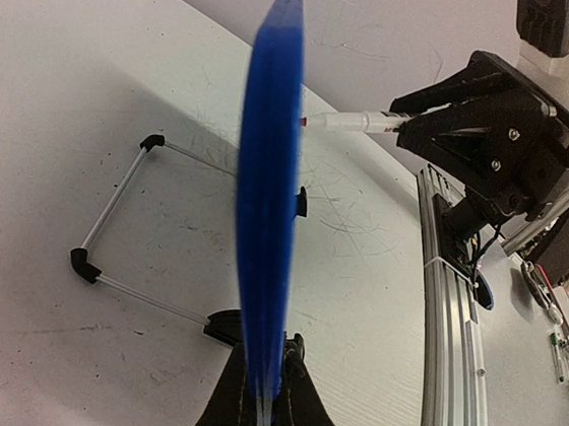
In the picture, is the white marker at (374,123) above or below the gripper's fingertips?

above

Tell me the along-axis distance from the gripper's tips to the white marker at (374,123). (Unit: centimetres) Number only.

8.9

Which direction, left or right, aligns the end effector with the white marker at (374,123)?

right

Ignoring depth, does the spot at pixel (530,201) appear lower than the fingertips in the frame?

no

